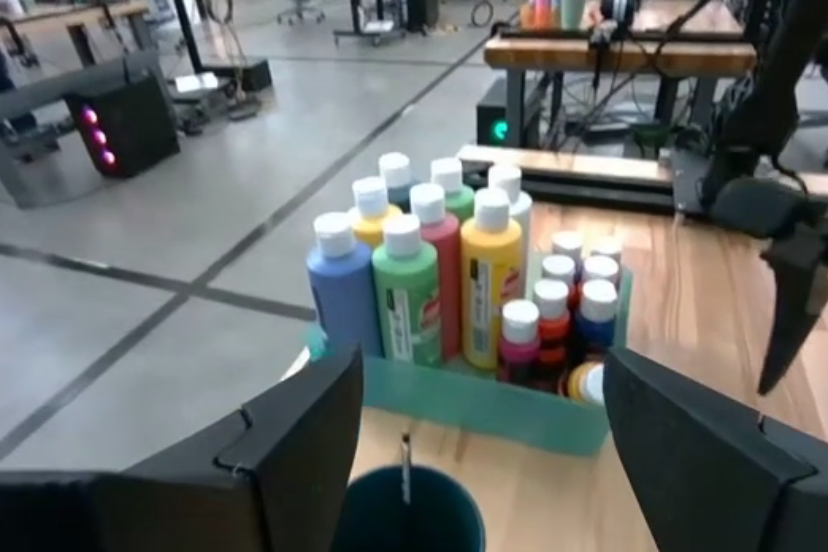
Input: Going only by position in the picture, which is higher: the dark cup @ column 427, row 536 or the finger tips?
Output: the finger tips
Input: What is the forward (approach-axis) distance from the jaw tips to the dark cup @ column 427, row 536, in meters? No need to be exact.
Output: ~0.13 meters
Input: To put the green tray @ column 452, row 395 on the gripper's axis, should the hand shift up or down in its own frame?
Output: down
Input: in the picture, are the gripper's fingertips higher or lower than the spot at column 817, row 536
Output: higher
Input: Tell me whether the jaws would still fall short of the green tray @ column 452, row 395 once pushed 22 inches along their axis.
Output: no
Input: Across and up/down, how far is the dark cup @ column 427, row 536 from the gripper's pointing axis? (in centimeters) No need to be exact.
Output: left: 2 centimeters, then down: 17 centimeters
